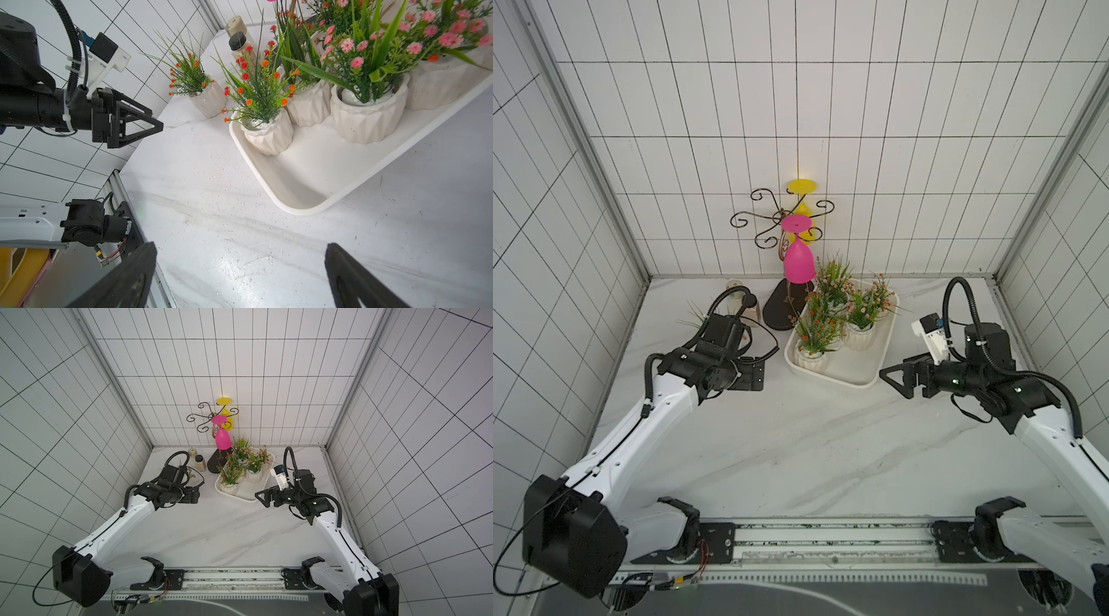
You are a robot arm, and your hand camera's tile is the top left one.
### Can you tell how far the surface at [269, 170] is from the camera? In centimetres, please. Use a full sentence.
Measured from the camera, the surface at [269, 170] is 34.2 cm away.

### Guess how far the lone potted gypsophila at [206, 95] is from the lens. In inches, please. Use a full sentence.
The z-distance from the camera to the lone potted gypsophila at [206, 95] is 18.1 in.

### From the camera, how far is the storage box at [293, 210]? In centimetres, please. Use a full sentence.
The distance between the lens and the storage box at [293, 210] is 22.5 cm.

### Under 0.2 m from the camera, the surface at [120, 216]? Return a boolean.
false

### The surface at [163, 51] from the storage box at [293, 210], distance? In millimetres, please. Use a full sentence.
The distance of the surface at [163, 51] from the storage box at [293, 210] is about 762 mm.

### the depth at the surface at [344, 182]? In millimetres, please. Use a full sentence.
From where the picture was taken, the surface at [344, 182] is about 272 mm away.

